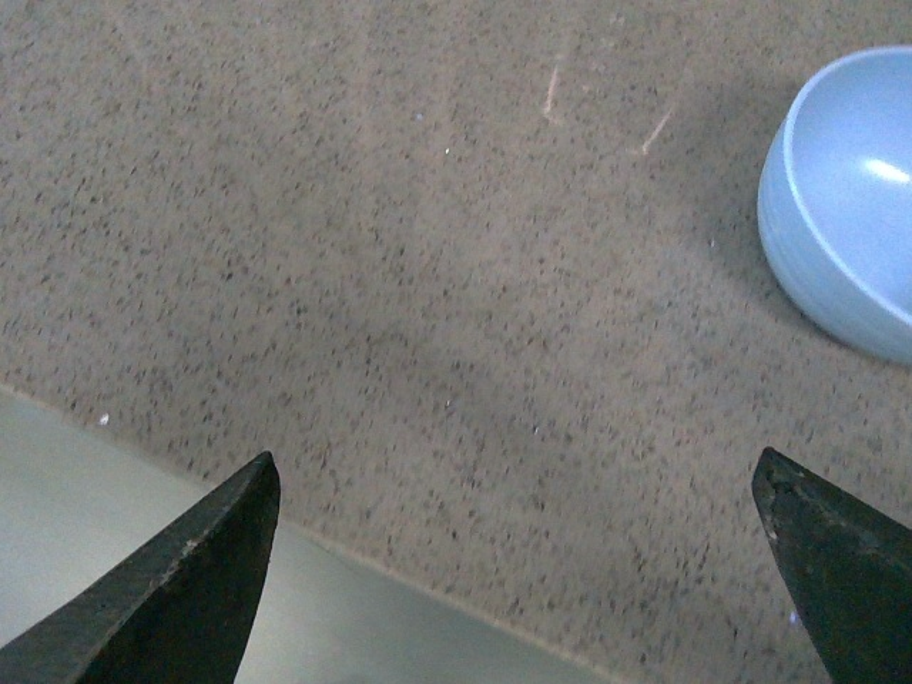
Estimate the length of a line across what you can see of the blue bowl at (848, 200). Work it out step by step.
Physical span ≈ 10.6 cm
Opposite edges: (834, 61), (834, 335)
Span in pixels = 335 − 61 = 274 px
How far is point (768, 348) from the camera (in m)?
0.236
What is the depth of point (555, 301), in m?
0.236
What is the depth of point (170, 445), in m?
0.204
